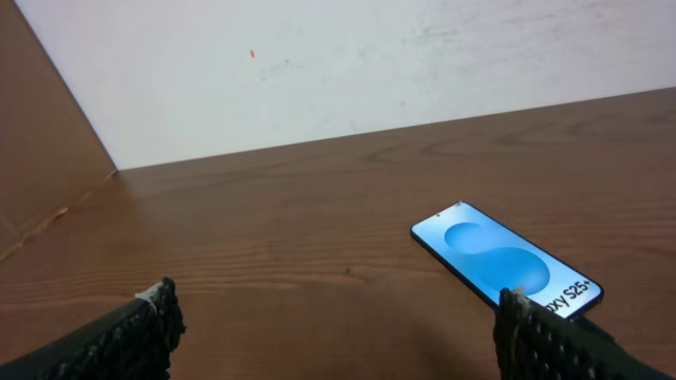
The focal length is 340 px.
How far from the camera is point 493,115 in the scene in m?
0.57

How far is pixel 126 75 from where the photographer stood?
59.4 centimetres

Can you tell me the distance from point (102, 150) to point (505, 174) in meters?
0.71

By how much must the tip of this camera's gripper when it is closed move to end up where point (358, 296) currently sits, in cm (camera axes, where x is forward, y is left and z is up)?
(21.0, -1.7, -6.0)

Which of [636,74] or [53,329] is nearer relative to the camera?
[53,329]

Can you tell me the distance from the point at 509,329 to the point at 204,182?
54.8cm

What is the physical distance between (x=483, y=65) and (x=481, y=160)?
0.18 metres

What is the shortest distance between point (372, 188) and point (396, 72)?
0.731ft

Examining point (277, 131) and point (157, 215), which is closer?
point (157, 215)

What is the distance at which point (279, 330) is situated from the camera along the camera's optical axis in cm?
28.9

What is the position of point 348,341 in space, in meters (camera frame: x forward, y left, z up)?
(0.269, -0.006, -0.119)

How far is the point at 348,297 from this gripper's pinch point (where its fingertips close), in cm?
22.0

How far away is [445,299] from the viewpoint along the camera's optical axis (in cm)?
28.4

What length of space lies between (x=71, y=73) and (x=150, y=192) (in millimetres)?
262

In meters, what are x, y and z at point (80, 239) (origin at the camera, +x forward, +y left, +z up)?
(0.486, 0.372, -0.070)

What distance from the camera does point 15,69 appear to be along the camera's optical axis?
0.53m

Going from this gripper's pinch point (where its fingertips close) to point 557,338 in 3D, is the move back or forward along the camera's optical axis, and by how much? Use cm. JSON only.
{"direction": "back", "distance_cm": 2.2}

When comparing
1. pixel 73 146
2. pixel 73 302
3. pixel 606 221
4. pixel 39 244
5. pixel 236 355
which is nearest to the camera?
pixel 236 355

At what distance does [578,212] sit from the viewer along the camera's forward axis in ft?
1.11

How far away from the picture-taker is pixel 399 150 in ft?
1.74

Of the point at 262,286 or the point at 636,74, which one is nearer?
the point at 262,286

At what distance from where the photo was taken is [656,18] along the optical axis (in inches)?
19.39

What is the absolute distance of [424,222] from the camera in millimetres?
361

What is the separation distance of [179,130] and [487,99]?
554 millimetres

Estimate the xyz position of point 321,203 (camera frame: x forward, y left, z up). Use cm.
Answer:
(44.5, 2.5, -1.7)

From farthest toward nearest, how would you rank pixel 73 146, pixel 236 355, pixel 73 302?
pixel 73 146, pixel 73 302, pixel 236 355

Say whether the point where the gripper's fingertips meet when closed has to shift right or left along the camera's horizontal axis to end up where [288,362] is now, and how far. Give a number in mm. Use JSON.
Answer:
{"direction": "left", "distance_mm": 39}
